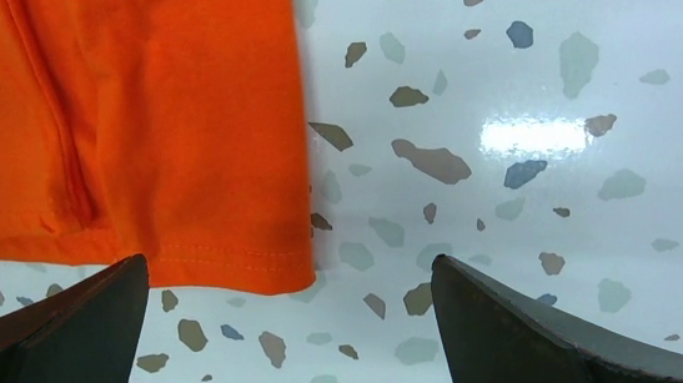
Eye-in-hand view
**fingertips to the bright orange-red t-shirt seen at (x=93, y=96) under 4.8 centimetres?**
no

